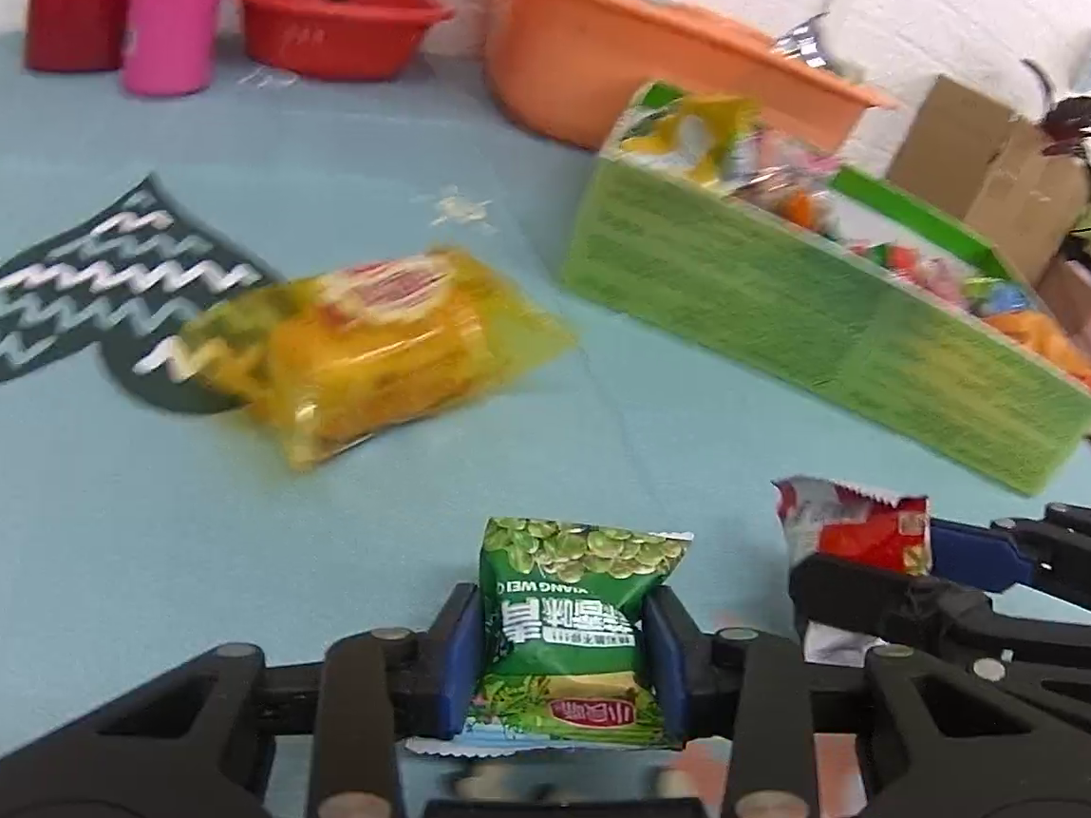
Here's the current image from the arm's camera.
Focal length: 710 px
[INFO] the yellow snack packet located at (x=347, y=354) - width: 2 inches
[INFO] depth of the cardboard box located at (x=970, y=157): 28 inches
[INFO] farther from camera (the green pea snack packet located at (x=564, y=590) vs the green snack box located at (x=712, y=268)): the green snack box
